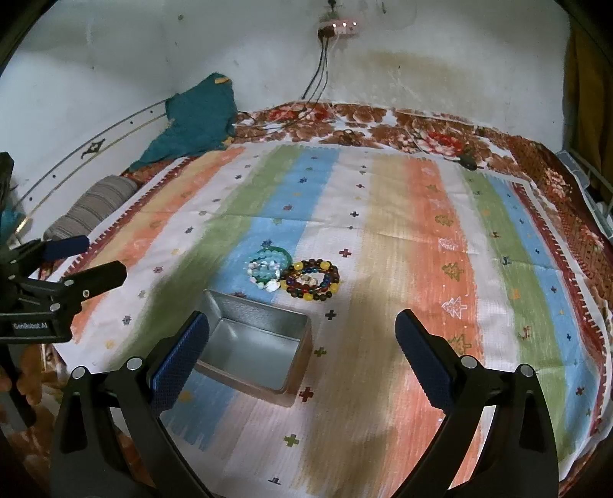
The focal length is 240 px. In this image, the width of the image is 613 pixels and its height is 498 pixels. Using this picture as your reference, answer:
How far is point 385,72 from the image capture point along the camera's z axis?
72.9 cm

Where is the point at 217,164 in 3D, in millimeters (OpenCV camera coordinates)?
(-295, -287, 708)

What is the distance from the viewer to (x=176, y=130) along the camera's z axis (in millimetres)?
820

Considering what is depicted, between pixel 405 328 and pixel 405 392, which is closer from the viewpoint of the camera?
pixel 405 328

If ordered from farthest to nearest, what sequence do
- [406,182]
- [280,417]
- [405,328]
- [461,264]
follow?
[406,182]
[461,264]
[280,417]
[405,328]

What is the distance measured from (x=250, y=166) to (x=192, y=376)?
0.59 meters

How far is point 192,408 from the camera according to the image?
0.21 meters

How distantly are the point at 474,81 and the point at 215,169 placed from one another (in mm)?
1085

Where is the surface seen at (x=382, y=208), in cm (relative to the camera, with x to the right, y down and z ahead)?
(15.9, -8.7, 46.8)

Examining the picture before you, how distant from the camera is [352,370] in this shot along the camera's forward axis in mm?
252

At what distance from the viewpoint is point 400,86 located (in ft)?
2.46

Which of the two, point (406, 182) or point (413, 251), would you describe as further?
point (406, 182)

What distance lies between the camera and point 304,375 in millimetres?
251

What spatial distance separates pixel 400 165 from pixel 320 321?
522mm

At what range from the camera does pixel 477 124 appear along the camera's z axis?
28.08 inches

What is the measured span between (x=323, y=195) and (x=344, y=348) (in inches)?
13.65

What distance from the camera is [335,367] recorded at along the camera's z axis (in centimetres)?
25.6

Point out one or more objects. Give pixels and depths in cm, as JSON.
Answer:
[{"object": "tin", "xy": [255, 347], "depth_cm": 28.2}]
